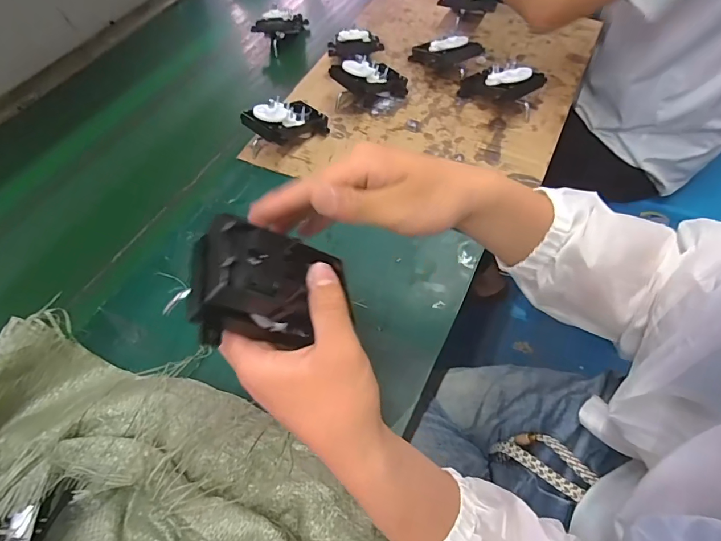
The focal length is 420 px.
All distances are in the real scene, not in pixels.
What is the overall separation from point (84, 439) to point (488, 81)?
0.60m

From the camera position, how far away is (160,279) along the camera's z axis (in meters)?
0.46

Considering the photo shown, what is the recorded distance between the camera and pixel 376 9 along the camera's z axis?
2.486 feet

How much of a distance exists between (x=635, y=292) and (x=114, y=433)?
45.6cm

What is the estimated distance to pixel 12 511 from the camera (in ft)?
0.96

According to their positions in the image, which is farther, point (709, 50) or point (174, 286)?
point (709, 50)

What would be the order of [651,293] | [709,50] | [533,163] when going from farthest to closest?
[709,50], [533,163], [651,293]

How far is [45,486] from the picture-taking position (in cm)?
30.8

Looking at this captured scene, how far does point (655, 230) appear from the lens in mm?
356

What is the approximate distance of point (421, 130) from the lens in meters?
0.57

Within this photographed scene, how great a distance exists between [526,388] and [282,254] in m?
0.37

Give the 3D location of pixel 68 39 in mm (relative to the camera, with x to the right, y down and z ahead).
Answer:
(-555, -440, 793)

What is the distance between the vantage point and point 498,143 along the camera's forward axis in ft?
1.80

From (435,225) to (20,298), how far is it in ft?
1.58

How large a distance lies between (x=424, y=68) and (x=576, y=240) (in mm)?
435

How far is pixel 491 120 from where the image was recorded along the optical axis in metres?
0.58

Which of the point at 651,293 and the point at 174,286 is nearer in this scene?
the point at 651,293

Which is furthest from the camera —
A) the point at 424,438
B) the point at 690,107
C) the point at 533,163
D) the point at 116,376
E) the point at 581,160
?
the point at 581,160

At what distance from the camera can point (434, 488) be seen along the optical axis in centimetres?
29.7

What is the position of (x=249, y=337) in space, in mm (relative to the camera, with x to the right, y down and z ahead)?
(-71, 43, 268)

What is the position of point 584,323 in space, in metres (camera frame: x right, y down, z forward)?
(0.215, 0.051, 0.401)

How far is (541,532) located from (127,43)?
3.223ft
